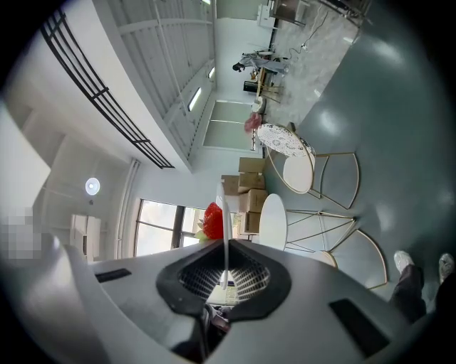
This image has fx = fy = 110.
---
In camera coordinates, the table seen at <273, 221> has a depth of 0.7 m.
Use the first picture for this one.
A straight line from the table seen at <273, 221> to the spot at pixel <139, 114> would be 2.3 m long.
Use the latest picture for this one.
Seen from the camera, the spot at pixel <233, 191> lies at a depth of 3.2 m.
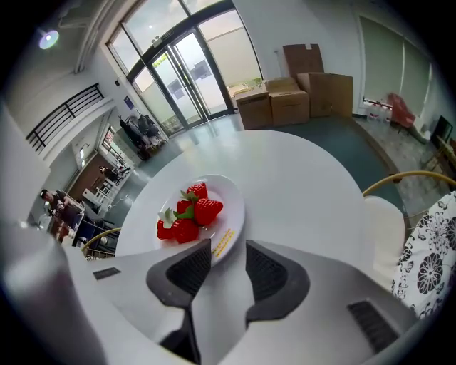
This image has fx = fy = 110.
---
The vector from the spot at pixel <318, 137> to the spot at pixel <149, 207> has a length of 1.7 m.
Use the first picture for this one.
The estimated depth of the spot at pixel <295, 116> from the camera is 1.8 m.
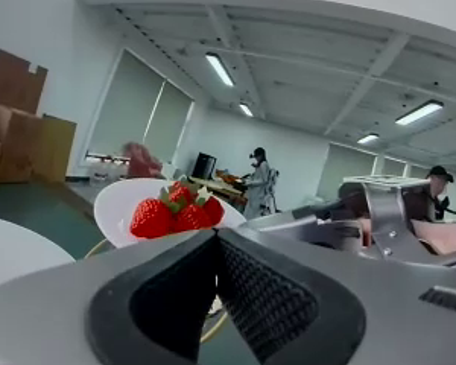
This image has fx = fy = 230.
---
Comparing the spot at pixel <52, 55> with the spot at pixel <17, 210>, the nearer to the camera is the spot at pixel <17, 210>.
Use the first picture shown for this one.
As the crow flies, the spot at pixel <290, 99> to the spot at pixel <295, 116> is 0.6 m.
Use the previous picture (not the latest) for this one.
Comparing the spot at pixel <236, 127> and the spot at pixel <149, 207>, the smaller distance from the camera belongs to the spot at pixel <149, 207>.
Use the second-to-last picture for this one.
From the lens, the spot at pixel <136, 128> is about 2.3 m away.
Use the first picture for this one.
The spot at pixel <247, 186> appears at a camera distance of 2.7 m.
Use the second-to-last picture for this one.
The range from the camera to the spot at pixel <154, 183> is 0.3 m.
